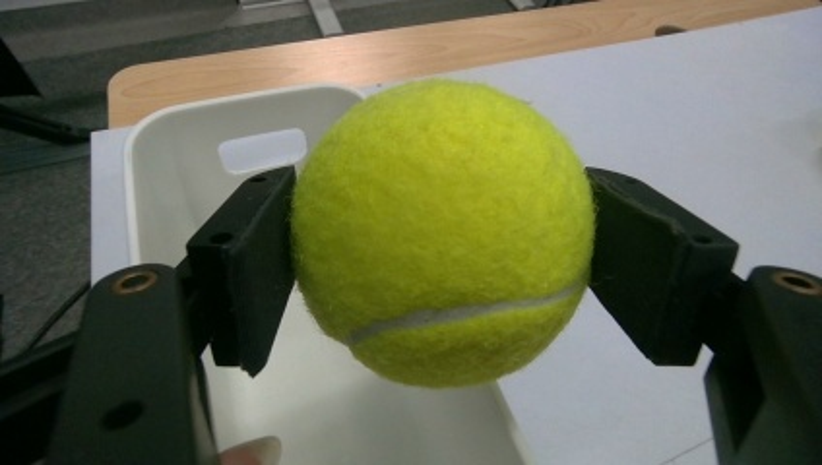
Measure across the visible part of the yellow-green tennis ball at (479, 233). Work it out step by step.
Real span ≈ 6.4 cm
Edges: (293, 233), (592, 233)
Span in pixels = 592 − 293 = 299 px
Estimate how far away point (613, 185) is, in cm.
9.7
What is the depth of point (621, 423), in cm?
21.1
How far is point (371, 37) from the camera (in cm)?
40.8
